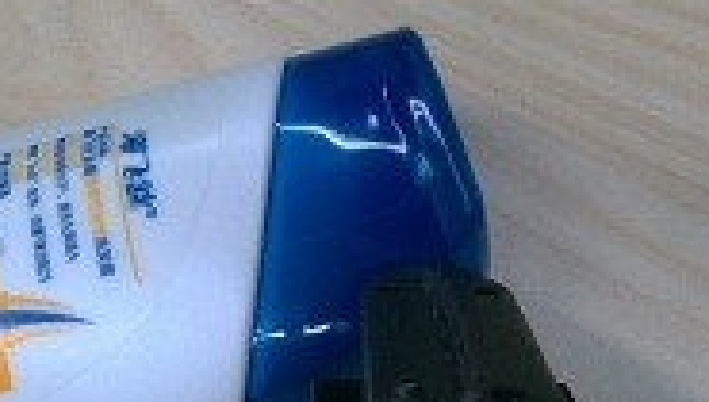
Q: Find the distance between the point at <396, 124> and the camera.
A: I'd estimate 11.4 centimeters.
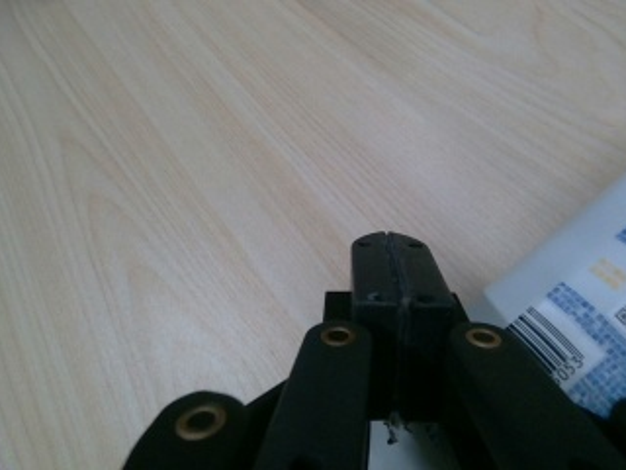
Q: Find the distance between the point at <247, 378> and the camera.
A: I'd estimate 13.5 centimeters.
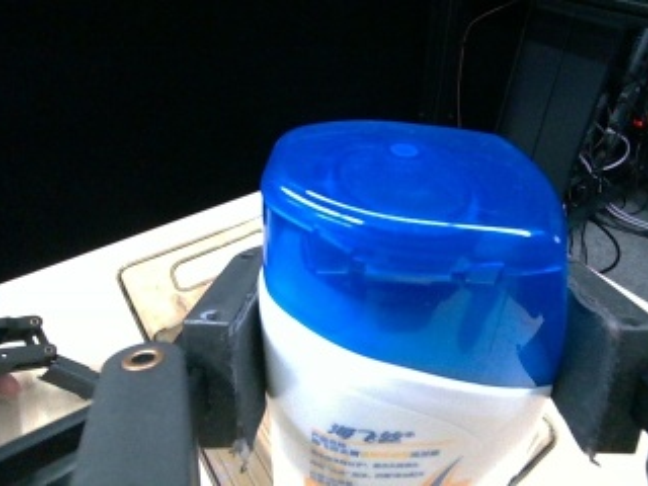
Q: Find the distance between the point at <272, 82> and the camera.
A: I'd estimate 100.7 centimeters.
